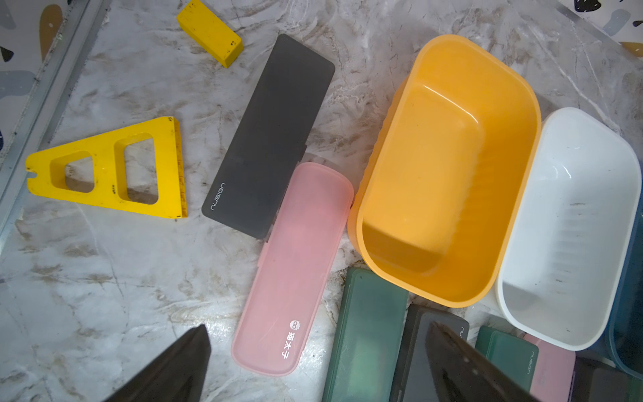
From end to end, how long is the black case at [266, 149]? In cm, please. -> approx. 19.4 centimeters
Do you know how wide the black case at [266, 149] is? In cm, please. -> approx. 7.0 centimeters
